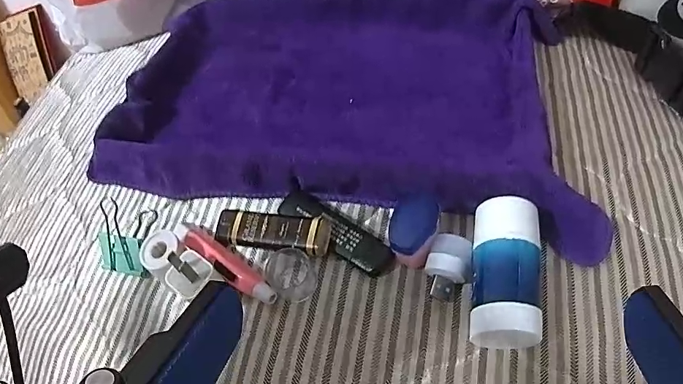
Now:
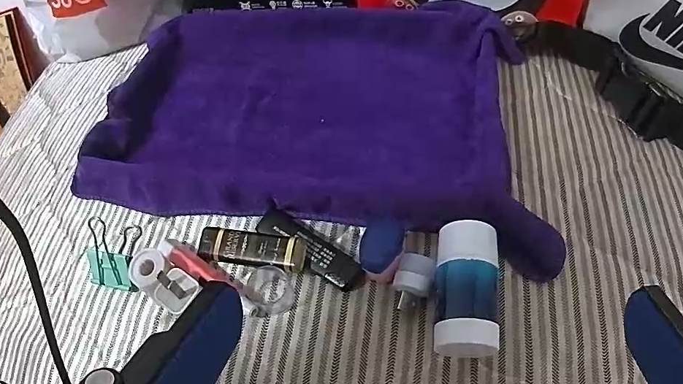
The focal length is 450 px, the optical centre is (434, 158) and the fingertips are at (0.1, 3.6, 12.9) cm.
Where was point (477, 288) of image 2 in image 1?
[519, 270]
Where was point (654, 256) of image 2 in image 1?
out of view
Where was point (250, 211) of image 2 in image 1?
[272, 192]
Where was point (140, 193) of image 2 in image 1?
[157, 176]
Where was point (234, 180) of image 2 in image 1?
[256, 161]
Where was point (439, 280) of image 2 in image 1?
[476, 263]
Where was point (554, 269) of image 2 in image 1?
[600, 252]
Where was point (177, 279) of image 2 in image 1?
[190, 261]
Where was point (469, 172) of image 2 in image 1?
[508, 149]
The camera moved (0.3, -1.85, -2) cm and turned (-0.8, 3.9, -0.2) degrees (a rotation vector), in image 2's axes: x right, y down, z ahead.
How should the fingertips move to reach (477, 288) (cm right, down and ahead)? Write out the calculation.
Same point in image 1: (519, 270)
Lens distortion: small
With the camera's turn undone = (519, 270) rotated by (0.8, -3.9, 0.2) degrees = (487, 262)
Parallax in y = 262 − 288 = -26 px
Pixels from centre = 262 − 158 = 104 px
Depth = (focal length × move down − pixels from centre × move ahead) / parallax = (450 × (-1.85) − 104 × (-2)) / (-26) = (-832.5 − (-208)) / (-26) = -624.5 / (-26) = 24.0 cm
Right of the camera ≈ 2.4 cm
Down from the camera ≈ 7.2 cm
Offset = (right, down, depth) − fingertips = (2.4, 7.2, 24.0) − (0.1, 3.6, 12.9) = (2.3, 3.6, 11.1) cm
Would the fingertips close on that exact spot? no
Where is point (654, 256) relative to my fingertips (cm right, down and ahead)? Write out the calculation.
Same point in image 1: out of view, so can't triangulate
Depth by eye ≈ 28.2 cm
Right of the camera ≈ 15.3 cm
Down from the camera ≈ 6.9 cm
Offset = (right, down, depth) − fingertips = (15.3, 6.9, 28.2) − (0.1, 3.6, 12.9) = (15.2, 3.3, 15.3) cm
Would the fingertips close on that exact spot? no
